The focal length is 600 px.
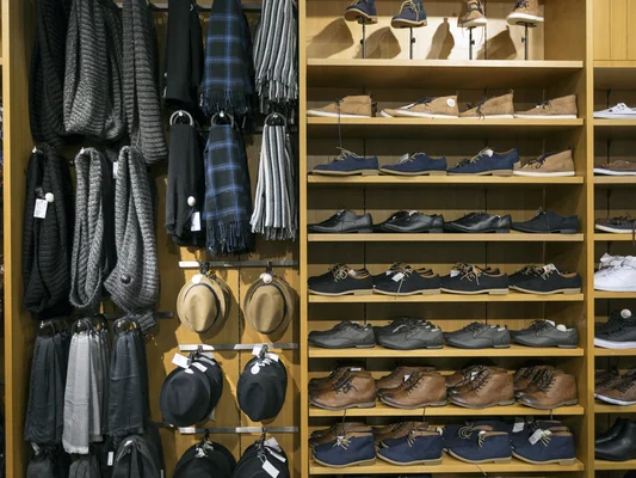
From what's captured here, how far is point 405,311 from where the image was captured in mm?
3197

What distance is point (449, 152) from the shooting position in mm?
3216

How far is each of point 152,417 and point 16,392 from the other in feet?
2.24

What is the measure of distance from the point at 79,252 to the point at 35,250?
0.19 metres

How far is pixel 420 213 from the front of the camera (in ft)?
9.51

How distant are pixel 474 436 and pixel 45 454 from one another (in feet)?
6.62

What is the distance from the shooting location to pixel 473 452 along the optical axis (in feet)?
9.15

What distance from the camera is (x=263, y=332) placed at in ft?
9.72

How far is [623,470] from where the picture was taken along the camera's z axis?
3.03m

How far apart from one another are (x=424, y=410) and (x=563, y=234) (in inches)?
41.7

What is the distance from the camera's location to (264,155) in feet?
9.42

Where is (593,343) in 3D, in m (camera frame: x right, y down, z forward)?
(1.30, 0.49, 2.83)

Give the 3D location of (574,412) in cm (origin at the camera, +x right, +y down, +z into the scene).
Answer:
(120, 81, 281)

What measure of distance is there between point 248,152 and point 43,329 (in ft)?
4.41

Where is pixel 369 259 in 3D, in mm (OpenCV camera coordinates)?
(273, 111, 3191)

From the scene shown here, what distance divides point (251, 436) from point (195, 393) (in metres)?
0.57

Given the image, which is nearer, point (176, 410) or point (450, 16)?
point (176, 410)

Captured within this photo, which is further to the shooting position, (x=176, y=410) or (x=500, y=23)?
(x=500, y=23)

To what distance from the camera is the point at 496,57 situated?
326 cm

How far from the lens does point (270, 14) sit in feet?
9.46
